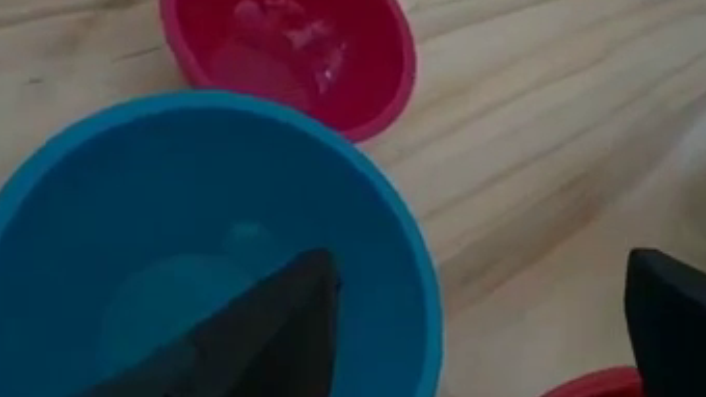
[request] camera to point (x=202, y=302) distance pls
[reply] It's roughly 11.2 in from the lens.
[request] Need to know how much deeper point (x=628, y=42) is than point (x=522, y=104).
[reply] That's about 3.2 in.
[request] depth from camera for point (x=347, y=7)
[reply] Maybe 13.1 in.
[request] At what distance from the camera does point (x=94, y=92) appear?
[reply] It's 11.8 in away.
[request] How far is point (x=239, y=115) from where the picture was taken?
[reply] Looks like 10.0 in.
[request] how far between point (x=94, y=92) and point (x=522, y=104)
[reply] Close to 9.7 in.
